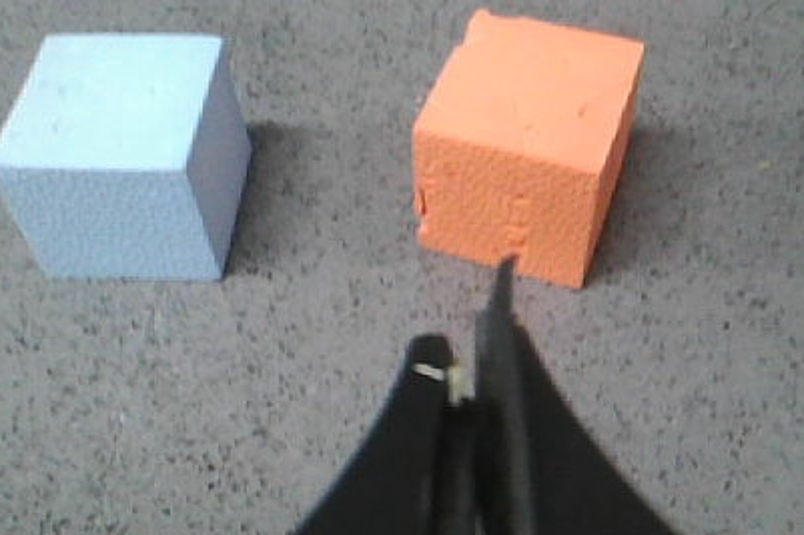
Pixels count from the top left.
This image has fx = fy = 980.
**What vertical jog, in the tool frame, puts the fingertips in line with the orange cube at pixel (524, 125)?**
Down: 1.2 inches

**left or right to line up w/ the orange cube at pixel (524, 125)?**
Right

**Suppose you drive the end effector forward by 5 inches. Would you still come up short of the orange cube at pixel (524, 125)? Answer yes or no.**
Yes

